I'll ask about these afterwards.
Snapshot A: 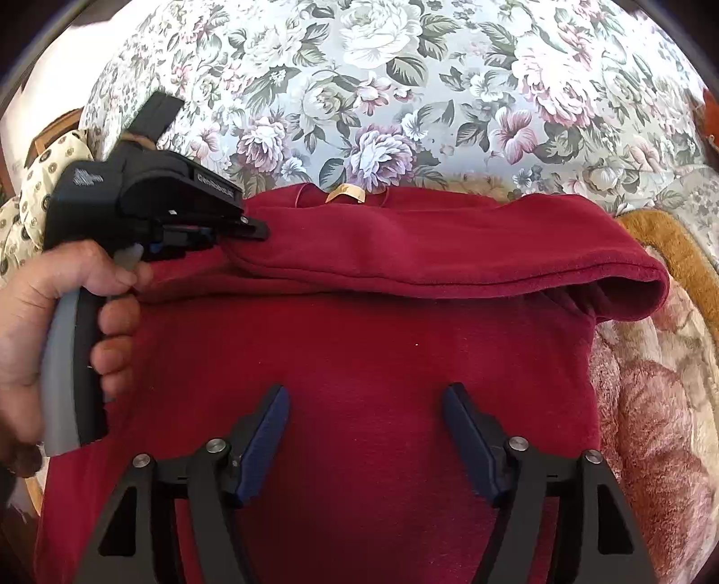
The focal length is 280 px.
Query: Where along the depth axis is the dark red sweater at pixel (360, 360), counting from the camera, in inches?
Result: It's about 5.1 in away.
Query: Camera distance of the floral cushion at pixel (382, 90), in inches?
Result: I'd estimate 9.2 in.
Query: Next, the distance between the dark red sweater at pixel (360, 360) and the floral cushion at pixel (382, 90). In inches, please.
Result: The distance is about 11.6 in.
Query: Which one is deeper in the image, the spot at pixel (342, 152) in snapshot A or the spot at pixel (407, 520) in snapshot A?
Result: Farther: the spot at pixel (342, 152) in snapshot A
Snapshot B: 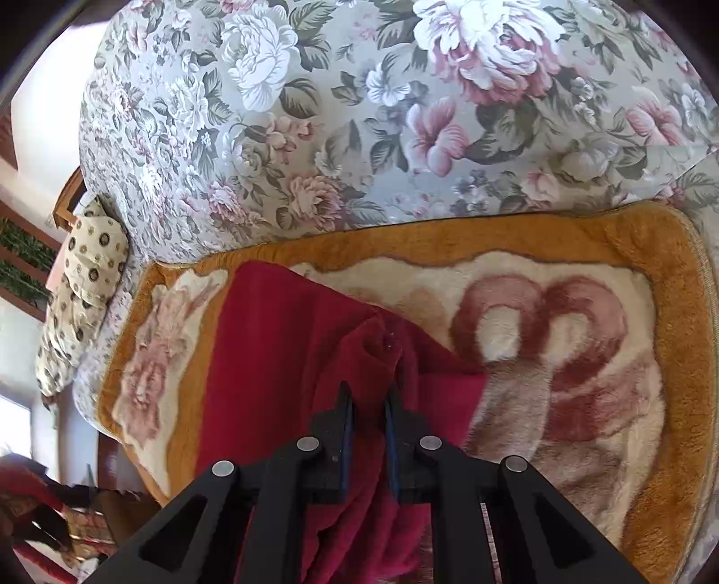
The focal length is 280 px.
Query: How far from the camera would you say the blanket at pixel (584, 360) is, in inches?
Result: 5.3 in or so.
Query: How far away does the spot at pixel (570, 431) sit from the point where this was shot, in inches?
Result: Around 4.9 in.
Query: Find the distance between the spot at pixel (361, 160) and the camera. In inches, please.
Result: It's roughly 9.1 in from the lens.
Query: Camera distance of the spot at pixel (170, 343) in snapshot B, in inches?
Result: Looks like 16.4 in.
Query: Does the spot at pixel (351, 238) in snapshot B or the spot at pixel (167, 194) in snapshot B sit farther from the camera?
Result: Probably the spot at pixel (167, 194) in snapshot B.
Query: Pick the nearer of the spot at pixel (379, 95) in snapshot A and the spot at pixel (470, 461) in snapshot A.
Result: Pretty sure it's the spot at pixel (470, 461) in snapshot A.
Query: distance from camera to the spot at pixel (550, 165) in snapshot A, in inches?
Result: About 8.7 in.
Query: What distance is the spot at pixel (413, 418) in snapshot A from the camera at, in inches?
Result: It's roughly 4.2 in from the lens.
